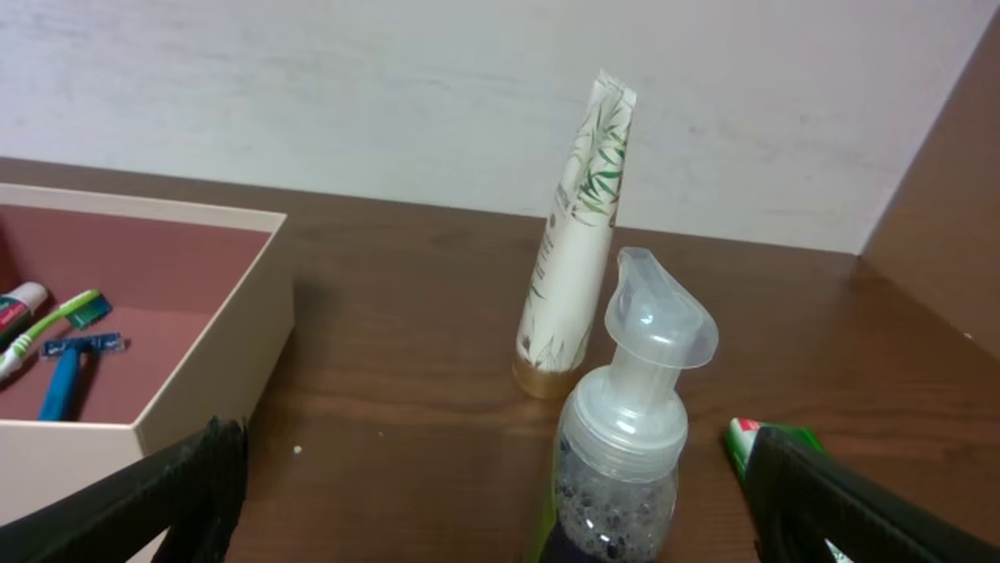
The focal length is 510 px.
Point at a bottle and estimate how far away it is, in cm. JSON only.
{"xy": [622, 421], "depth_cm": 16.6}
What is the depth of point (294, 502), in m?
0.26
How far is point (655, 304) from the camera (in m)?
0.16
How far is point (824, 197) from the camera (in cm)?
62.9
